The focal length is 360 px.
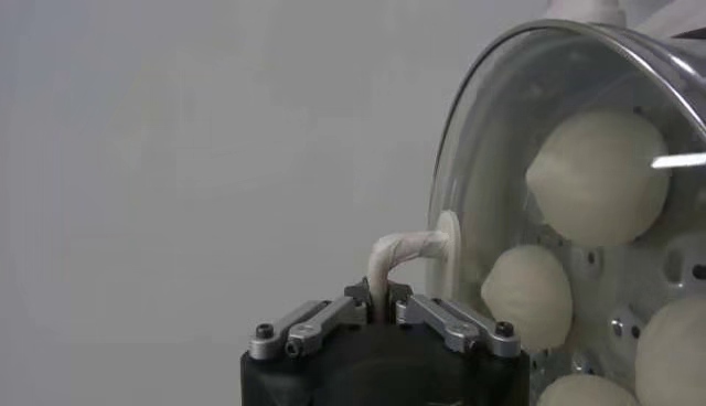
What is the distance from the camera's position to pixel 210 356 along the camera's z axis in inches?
21.66

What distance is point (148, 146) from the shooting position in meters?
0.523

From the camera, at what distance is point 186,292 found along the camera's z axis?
541 mm

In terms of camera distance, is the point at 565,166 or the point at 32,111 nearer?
the point at 565,166

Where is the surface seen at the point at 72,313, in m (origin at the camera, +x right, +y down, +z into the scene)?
(-0.416, 0.161, 0.528)

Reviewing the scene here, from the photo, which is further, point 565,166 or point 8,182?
point 8,182

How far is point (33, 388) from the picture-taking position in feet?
1.736

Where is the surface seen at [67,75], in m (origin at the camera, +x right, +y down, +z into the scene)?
(-0.406, -0.182, 0.507)

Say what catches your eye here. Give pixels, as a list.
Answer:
- cover [480,143]
- handle [402,248]

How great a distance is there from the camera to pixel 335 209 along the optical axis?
0.553 meters

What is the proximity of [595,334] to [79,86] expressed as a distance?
660mm

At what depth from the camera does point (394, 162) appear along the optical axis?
554mm

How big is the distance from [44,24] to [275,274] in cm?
47.5

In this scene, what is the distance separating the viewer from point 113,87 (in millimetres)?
514

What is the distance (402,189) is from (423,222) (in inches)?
2.38

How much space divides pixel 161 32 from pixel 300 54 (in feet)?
0.655

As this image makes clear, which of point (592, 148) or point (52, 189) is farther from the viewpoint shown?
point (52, 189)

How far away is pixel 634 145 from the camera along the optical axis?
19.6 centimetres
